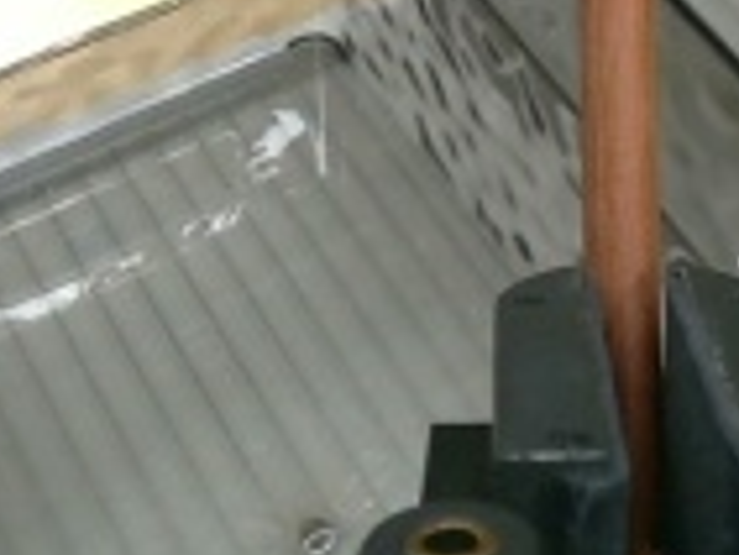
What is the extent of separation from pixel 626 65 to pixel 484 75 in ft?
0.511

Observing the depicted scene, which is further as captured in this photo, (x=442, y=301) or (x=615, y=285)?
(x=442, y=301)

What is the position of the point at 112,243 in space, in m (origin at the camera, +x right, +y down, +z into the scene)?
(-0.062, -0.008, 0.292)

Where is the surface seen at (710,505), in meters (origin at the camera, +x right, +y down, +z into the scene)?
(0.024, 0.016, 0.079)

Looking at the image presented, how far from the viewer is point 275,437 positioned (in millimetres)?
263

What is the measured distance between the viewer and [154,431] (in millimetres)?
265

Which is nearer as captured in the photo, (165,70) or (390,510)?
(390,510)

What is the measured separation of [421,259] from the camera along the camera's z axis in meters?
0.286

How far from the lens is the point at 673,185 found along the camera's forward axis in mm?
263

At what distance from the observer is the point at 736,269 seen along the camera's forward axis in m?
0.253

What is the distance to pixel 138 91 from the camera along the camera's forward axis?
310mm

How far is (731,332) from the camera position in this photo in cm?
8.6

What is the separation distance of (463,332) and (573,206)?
0.052m

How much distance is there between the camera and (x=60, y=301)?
0.932 ft

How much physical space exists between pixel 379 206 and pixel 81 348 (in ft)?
0.260

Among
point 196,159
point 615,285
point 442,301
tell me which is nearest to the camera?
point 615,285

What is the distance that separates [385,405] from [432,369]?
0.014 metres
